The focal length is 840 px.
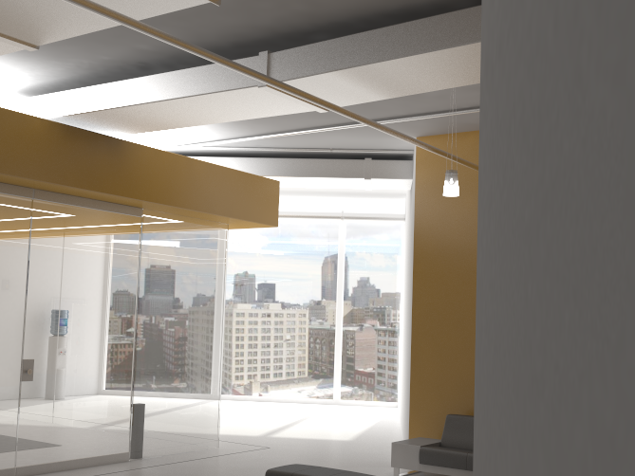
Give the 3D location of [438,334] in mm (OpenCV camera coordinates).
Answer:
(1619, 1294, 11304)

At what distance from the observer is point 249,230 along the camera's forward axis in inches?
790

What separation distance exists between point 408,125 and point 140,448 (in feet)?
18.1

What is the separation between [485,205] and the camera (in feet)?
10.9

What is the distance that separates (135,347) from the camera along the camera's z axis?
10927mm

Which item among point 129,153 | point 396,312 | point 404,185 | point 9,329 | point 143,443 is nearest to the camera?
point 9,329

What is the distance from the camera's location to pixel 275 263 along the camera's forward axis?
1994 centimetres

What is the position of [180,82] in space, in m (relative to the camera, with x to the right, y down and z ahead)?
(-1.36, -1.54, 8.38)

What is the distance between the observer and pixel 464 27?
6657 mm

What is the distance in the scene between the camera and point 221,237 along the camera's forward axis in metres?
12.4

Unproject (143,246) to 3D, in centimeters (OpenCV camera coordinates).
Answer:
(-229, 11, 1108)

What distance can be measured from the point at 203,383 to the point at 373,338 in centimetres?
816

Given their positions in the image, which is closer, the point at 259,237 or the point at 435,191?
the point at 435,191

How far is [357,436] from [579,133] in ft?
41.9

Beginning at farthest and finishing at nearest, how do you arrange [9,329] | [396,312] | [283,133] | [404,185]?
[396,312]
[404,185]
[283,133]
[9,329]

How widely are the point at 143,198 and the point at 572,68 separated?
9.05 m

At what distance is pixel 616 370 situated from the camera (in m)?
1.39

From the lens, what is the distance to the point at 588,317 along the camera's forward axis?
1594 millimetres

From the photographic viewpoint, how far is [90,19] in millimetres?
6476

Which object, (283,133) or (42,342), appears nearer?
(42,342)

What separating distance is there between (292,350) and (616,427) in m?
18.5

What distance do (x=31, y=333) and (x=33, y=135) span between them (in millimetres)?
2276

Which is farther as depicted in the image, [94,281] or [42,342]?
[94,281]
